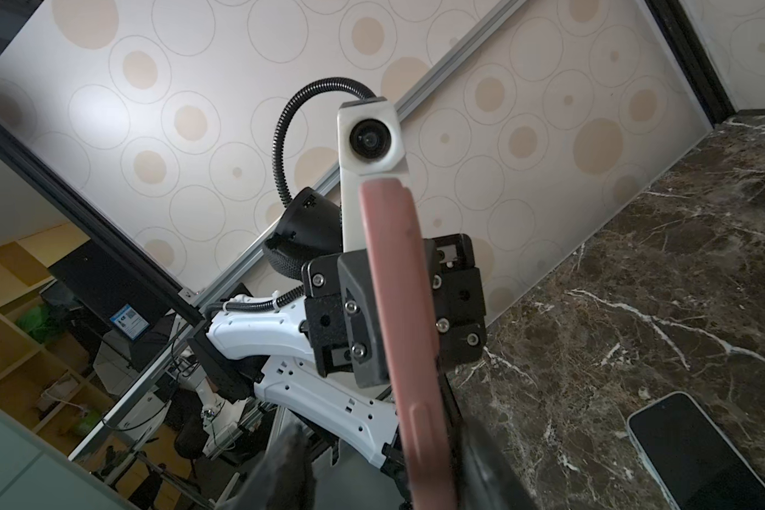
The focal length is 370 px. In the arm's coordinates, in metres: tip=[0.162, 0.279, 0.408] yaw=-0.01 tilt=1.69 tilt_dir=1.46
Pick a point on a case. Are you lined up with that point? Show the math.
Case: at (403, 312)
Going straight down, the gripper lands: below the image
Gap right in the image ~ 0.028 m
Gap up in the image ~ -0.006 m, after correcting for the viewing angle (in raw pixels, the point is above the landing spot)
Image right, in the arm's axes = (cos(yaw), sin(yaw)) = (cos(-0.01), sin(-0.01)) = (1.000, -0.010)
Image up, in the arm's axes = (-sin(yaw), cos(yaw)) = (0.010, 1.000)
Move = gap right * image right + gap up * image up = 0.028 * (1.000, -0.010) + (-0.006) * (0.010, 1.000) = (0.028, -0.006) m
Target = tip + move = (0.162, 0.279) + (0.028, -0.006) = (0.190, 0.273) m
Distance to move = sqrt(0.028**2 + (-0.006)**2) = 0.029 m
Lined up (within 0.02 m)? 0.029 >= 0.02, so no
